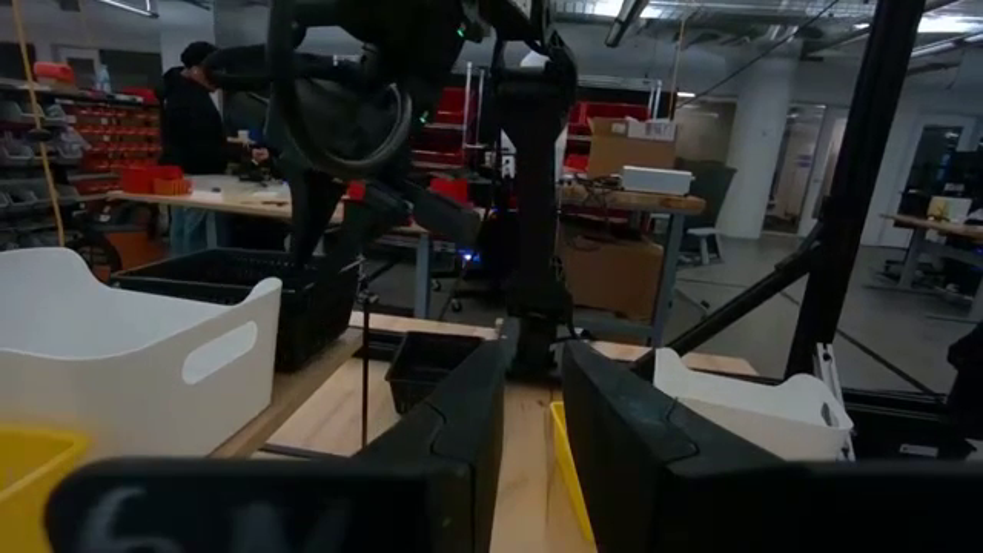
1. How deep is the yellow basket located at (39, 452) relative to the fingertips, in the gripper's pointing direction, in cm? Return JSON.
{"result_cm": 6.2}
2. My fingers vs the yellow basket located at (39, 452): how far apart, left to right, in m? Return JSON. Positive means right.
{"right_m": -0.190}
